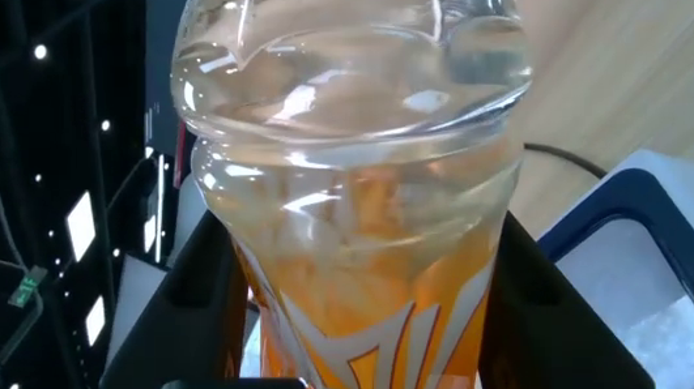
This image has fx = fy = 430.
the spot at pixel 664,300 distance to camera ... 14 centimetres.
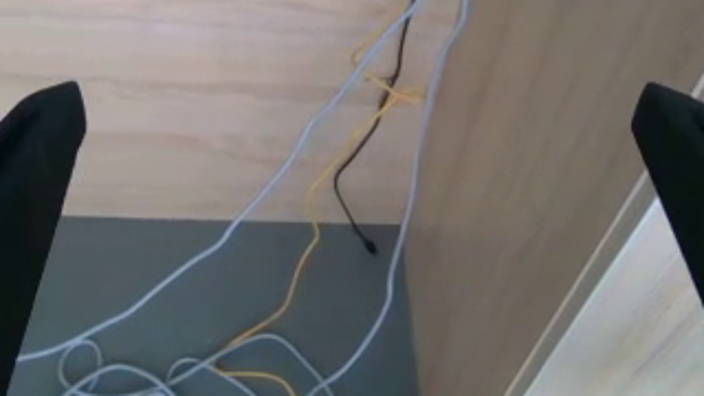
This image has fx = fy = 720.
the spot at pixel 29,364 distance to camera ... 107 centimetres.
